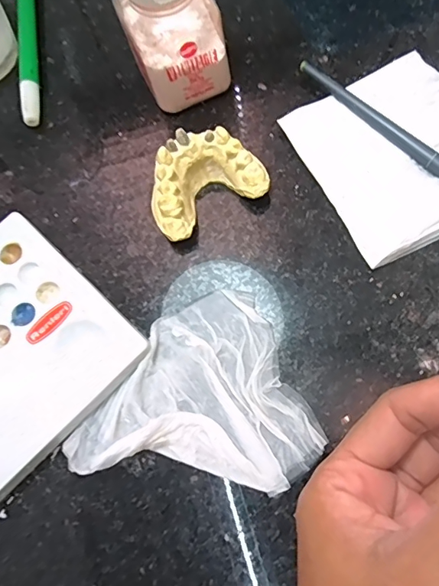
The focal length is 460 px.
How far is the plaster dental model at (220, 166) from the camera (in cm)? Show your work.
Edges: (156, 225), (263, 164)
Real size ≈ 5.8 cm
Size in pixels = √((263 − 156)² + (225 − 164)²) = 123 px
Depth = focal length × real size ÷ size in pixels = 460 × 5.8 ÷ 123 = 21.7 cm
